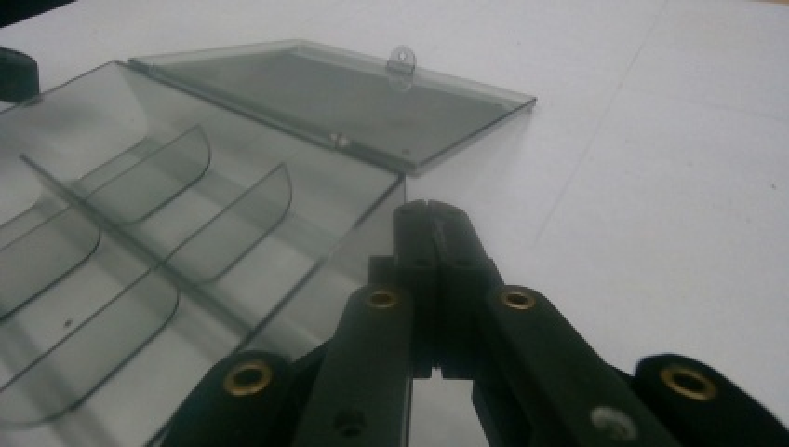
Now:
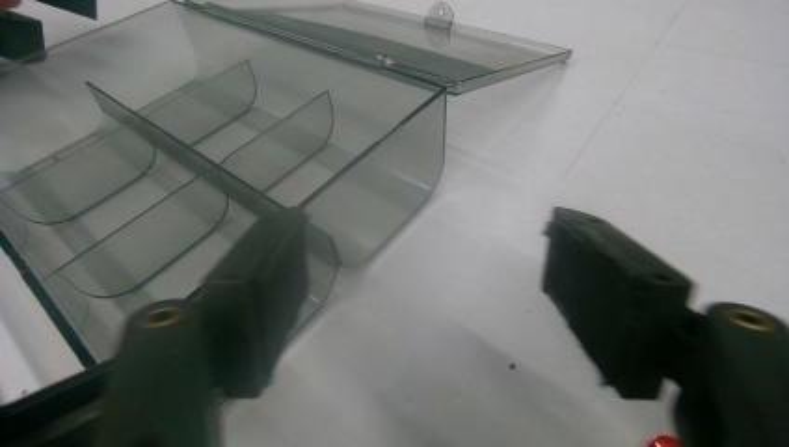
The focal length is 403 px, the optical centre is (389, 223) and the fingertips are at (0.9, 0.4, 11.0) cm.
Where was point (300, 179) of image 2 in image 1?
[259, 257]
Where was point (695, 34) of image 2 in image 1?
[655, 76]
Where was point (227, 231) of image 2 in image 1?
[179, 326]
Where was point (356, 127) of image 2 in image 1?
[317, 195]
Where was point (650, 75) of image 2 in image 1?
[615, 123]
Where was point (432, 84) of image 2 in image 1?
[390, 170]
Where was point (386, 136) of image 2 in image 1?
[341, 240]
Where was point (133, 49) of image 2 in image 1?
[75, 112]
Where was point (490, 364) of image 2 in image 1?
out of view
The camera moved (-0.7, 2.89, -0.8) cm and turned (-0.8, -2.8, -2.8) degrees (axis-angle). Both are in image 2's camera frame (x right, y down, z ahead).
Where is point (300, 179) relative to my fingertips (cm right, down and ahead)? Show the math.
In image 1: (259, 257)
Lens distortion: small
Corrected for the turn = (259, 257) rotated by (0.8, 2.8, 2.8) degrees = (279, 245)
Parallax in y = 245 - 179 = 66 px
Pixels from centre = 245 - 223 = 22 px
Depth = (focal length × move down - pixels from centre × move ahead) / parallax = (403 × 2.89 - 22 × (-0.8)) / 66 = (1164.67 - (-17.6)) / 66 = 1182.27 / 66 = 17.9 cm
Right of the camera = (x - centre x) × depth / focal length = (300 - 389) × 17.9 / 403 = -4.0 cm
Down from the camera = (y - centre y) × depth / focal length = (179 - 223) × 17.9 / 403 = -2.0 cm
From the fingertips = (right, down, depth) - fingertips = (-4.0, -2.0, 17.9) - (0.9, 0.4, 11.0) = (-4.9, -2.4, 6.9) cm
Would the fingertips close on that exact spot? no
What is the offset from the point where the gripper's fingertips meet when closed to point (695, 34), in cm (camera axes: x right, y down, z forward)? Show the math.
In image 1: (655, 76)
Lens distortion: small
Corrected for the turn = (655, 76) rotated by (0.8, 2.8, 2.8) degrees = (693, 79)
Parallax in y = 79 - 34 = 45 px
Pixels from centre = 79 - 223 = -144 px
Depth = (focal length × move down - pixels from centre × move ahead) / parallax = (403 × 2.89 - (-144) × (-0.8)) / 45 = (1164.67 - 115.2) / 45 = 1049.47 / 45 = 23.3 cm
Right of the camera ≈ 17.9 cm
Down from the camera ≈ -11.1 cm
From the fingertips = (right, down, depth) - fingertips = (17.9, -11.1, 23.3) - (0.9, 0.4, 11.0) = (17.0, -11.5, 12.3) cm
Would the fingertips close on that exact spot? no
